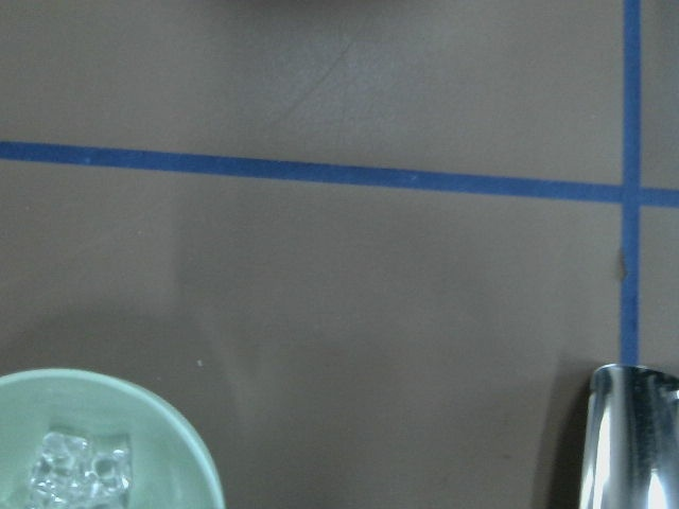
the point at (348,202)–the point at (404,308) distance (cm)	6
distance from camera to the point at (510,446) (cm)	25
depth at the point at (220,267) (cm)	25
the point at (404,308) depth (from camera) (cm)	25
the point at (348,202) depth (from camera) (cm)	26
